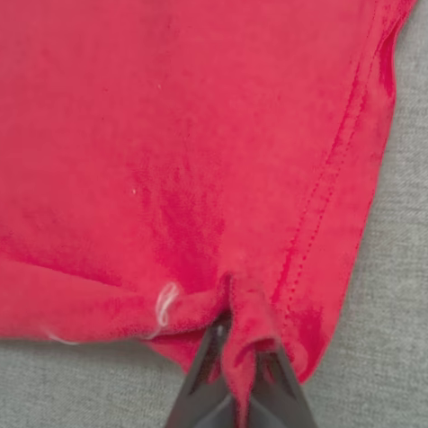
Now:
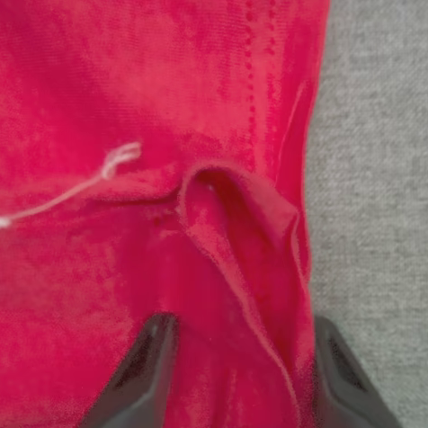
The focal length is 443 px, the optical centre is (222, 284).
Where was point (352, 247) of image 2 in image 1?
out of view
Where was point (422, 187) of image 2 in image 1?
out of view
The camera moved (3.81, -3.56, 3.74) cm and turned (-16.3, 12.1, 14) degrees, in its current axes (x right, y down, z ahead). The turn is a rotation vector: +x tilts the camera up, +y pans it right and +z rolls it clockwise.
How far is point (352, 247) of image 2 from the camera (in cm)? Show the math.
In image 1: out of view, so can't triangulate
Estimated depth ~ 9.7 cm
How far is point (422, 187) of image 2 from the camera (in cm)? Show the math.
In image 1: out of view, so can't triangulate
Estimated depth ~ 9.4 cm
